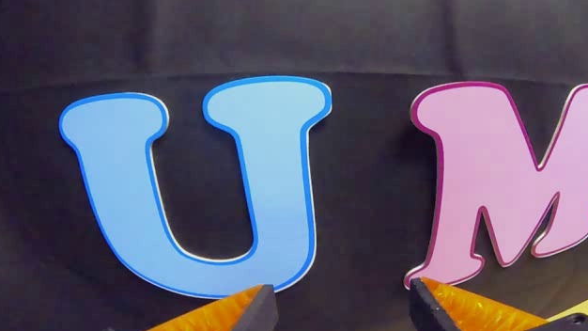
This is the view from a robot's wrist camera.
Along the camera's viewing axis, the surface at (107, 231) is 327mm out.
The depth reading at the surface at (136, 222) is 318mm.
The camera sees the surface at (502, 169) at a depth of 294mm.
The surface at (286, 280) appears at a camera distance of 345mm.
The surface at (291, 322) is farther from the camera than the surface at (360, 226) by 53mm.
